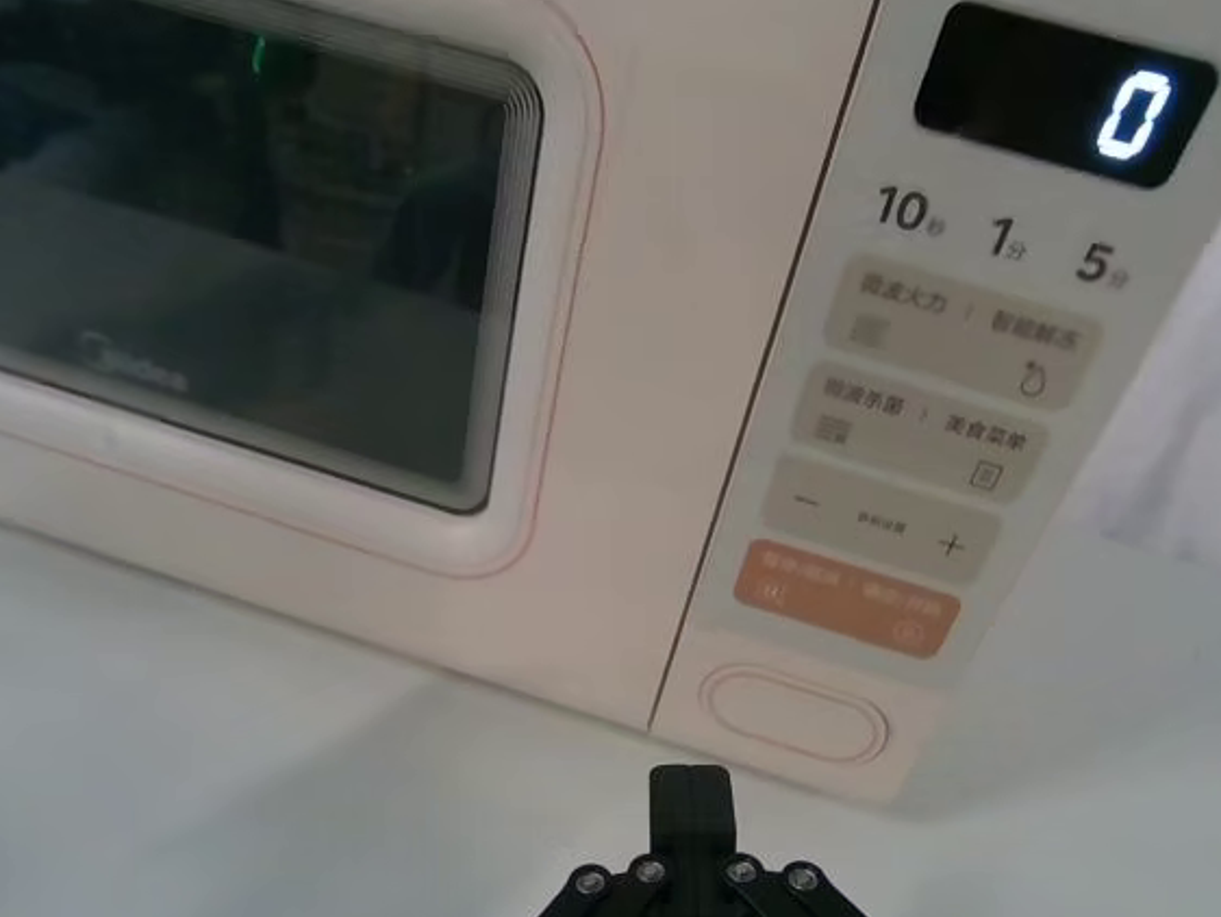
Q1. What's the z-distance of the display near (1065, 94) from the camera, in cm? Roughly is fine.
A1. 17 cm

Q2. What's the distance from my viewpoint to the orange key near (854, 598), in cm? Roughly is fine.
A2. 23 cm

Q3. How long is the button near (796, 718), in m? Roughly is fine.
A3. 0.06 m

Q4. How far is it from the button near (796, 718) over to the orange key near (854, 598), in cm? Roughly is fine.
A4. 5 cm

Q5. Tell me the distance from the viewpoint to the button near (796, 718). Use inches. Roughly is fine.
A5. 10 in

